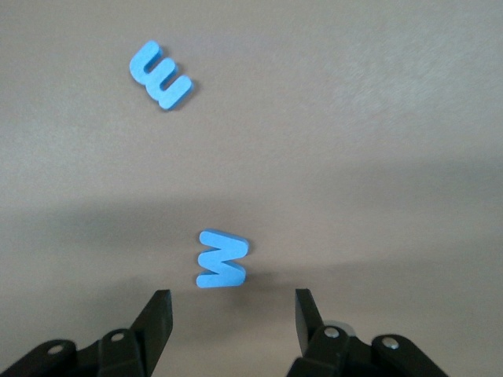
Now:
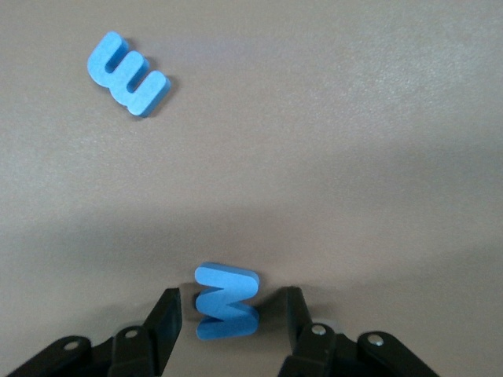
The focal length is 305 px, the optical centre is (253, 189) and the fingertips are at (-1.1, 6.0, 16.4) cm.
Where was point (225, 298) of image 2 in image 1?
[221, 256]
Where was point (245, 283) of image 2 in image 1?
[238, 246]
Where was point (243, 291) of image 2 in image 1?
[235, 252]
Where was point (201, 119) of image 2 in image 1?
[215, 116]
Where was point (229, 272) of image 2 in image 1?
[226, 237]
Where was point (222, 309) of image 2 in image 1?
[217, 265]
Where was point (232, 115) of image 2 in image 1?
[240, 116]
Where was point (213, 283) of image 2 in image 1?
[213, 244]
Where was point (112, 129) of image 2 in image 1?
[143, 117]
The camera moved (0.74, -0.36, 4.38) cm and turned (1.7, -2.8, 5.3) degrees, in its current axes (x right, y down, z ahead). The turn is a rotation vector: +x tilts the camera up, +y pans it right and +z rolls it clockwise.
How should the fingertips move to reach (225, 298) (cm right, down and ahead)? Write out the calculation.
Match in image 1: (221, 256)
Lens distortion: small
With the camera's turn undone = (221, 256) rotated by (-1.7, 2.8, -5.3) degrees = (243, 267)
Disparity in y = 267 - 298 = -31 px
Pixels from centre = 267 - 189 = 78 px
Depth = (focal length * move down - pixels from centre * move ahead) / disparity = (305 * (-0.36) - 78 * 4.38) / (-31) = (-109.8 - 341.64) / (-31) = -451.44 / (-31) = 14.6 cm
Right of the camera = (x - centre x) * depth / focal length = (225 - 253) * 14.6 / 305 = -1.3 cm
Down from the camera = (y - centre y) * depth / focal length = (298 - 189) * 14.6 / 305 = 5.2 cm
From the fingertips = (right, down, depth) - fingertips = (-1.3, 5.2, 14.6) - (-1.1, 6.0, 16.4) = (-0.2, -0.8, -1.8) cm
Between the fingers? yes
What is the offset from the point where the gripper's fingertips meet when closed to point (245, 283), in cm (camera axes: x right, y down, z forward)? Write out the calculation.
Match in image 1: (238, 246)
Lens distortion: small
With the camera's turn undone = (238, 246) rotated by (-1.7, 2.8, -5.3) degrees = (259, 256)
Disparity in y = 256 - 283 = -27 px
Pixels from centre = 256 - 189 = 67 px
Depth = (focal length * move down - pixels from centre * move ahead) / disparity = (305 * (-0.36) - 67 * 4.38) / (-27) = (-109.8 - 293.46) / (-27) = -403.26 / (-27) = 14.9 cm
Right of the camera = (x - centre x) * depth / focal length = (245 - 253) * 14.9 / 305 = -0.4 cm
Down from the camera = (y - centre y) * depth / focal length = (283 - 189) * 14.9 / 305 = 4.6 cm
From the fingertips = (right, down, depth) - fingertips = (-0.4, 4.6, 14.9) - (-1.1, 6.0, 16.4) = (0.7, -1.4, -1.5) cm
Between the fingers? maybe
